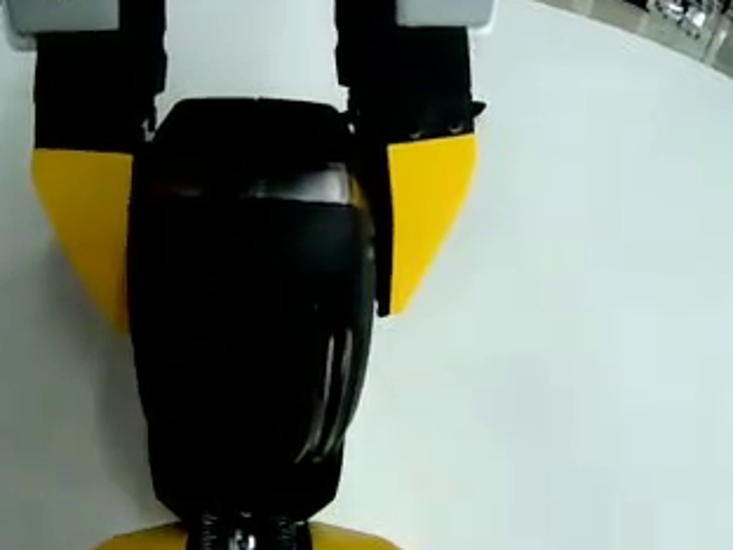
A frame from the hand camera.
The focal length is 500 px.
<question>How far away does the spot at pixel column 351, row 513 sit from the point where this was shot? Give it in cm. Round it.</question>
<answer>13 centimetres.</answer>
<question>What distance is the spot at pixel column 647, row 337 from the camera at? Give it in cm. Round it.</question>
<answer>19 centimetres.</answer>
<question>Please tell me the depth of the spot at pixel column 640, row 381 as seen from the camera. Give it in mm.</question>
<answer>177 millimetres.</answer>
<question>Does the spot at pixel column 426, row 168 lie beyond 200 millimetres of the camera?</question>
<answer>Nope.</answer>
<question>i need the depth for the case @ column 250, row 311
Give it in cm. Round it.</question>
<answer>8 centimetres.</answer>
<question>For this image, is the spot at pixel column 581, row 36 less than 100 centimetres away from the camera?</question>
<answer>Yep.</answer>
